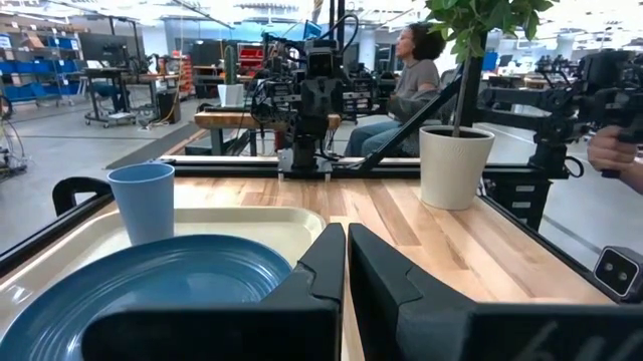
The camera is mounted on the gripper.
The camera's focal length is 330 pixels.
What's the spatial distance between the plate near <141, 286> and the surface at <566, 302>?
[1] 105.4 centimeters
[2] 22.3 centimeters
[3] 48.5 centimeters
3
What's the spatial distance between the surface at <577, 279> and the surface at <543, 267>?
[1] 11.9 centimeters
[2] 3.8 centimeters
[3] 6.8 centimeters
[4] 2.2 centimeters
2
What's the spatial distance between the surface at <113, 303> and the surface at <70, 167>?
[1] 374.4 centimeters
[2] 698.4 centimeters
1
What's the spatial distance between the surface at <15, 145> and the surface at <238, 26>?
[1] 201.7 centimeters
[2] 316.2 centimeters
2
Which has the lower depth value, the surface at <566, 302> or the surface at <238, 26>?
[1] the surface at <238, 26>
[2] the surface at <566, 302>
2
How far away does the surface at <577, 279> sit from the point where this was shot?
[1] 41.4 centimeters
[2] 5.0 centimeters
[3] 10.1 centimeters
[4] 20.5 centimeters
1
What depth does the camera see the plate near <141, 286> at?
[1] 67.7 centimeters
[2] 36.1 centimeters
2
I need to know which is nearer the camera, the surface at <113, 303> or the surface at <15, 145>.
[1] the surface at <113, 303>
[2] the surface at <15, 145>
1
